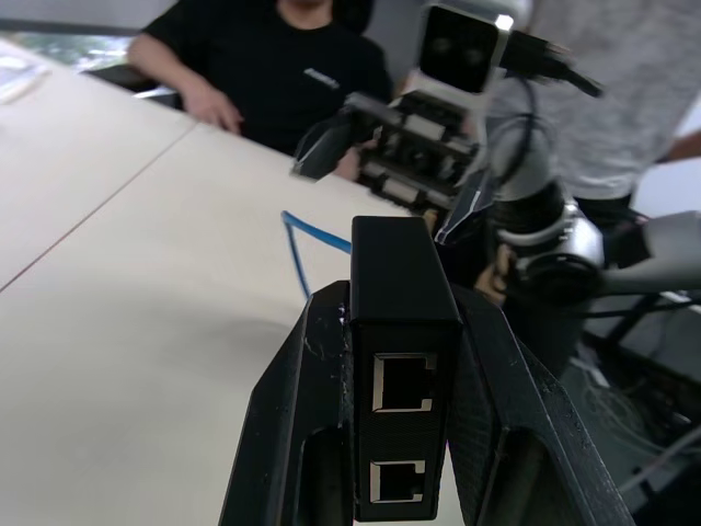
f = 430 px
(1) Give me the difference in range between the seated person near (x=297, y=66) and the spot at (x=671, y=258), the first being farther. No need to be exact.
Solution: 25 in
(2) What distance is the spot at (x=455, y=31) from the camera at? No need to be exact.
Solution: 8 in
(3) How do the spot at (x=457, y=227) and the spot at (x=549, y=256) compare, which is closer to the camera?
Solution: the spot at (x=457, y=227)
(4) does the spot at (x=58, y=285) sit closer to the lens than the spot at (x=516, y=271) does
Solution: yes
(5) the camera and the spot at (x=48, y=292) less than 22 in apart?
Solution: yes
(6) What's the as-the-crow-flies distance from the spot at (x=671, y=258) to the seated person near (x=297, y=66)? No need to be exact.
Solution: 34 in
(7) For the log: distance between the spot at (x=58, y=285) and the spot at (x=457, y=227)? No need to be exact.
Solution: 11 in
